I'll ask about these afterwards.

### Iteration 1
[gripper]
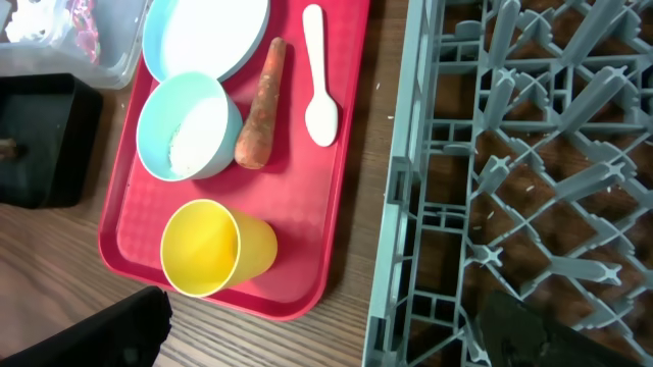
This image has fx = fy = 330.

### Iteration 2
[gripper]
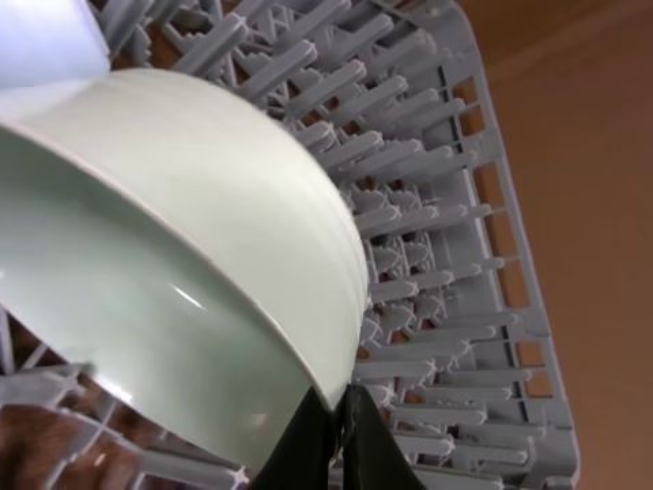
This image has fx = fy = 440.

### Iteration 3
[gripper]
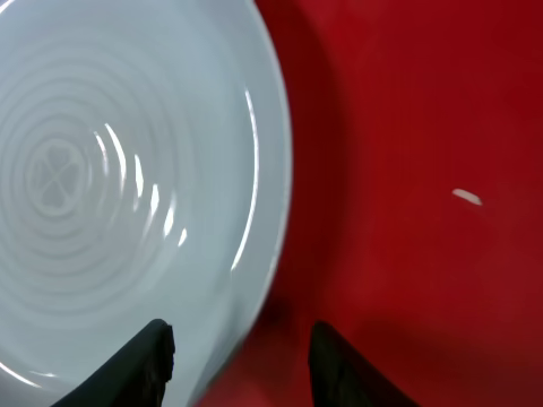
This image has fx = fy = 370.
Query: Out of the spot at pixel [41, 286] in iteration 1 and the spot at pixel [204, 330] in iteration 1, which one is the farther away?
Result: The spot at pixel [41, 286] in iteration 1
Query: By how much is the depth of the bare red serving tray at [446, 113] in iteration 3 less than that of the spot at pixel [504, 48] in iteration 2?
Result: 20.2 in
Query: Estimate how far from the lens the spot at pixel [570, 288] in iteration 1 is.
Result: 9.4 in
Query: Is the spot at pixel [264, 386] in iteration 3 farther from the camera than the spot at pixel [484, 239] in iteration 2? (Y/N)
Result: N
